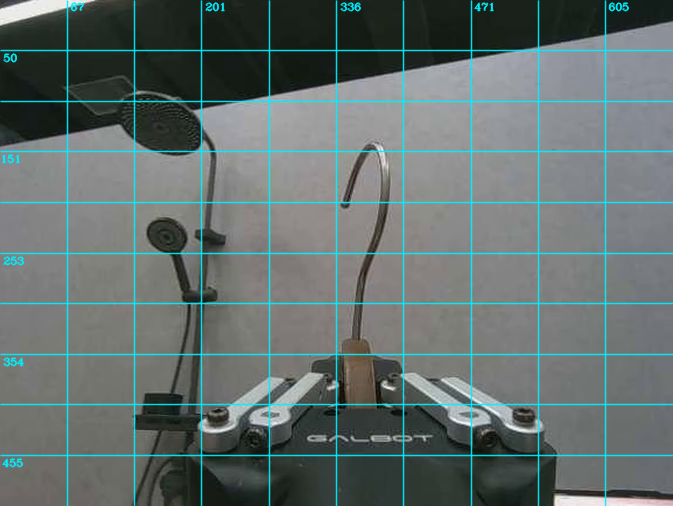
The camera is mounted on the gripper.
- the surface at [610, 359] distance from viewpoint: 1.09 m
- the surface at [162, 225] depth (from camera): 1.27 m
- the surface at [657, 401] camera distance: 1.04 m
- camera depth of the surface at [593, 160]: 1.24 m
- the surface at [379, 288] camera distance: 1.29 m
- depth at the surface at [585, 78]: 1.30 m
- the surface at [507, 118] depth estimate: 1.33 m
